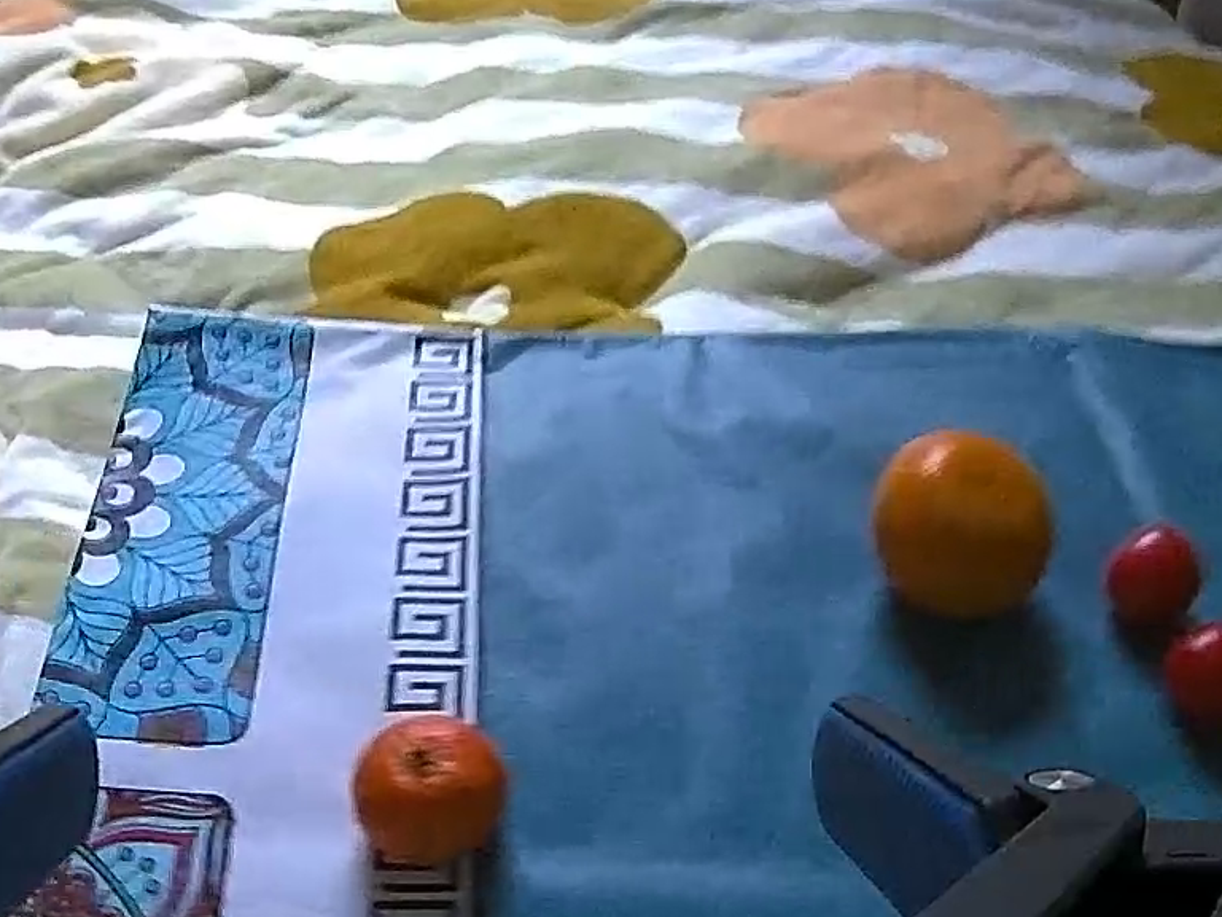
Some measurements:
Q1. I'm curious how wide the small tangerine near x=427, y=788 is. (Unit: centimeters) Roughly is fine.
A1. 4

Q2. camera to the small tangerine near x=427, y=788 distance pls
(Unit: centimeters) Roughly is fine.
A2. 28

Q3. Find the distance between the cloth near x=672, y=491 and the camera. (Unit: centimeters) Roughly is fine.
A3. 39

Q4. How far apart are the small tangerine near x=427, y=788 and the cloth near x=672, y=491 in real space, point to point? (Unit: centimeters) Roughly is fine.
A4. 15

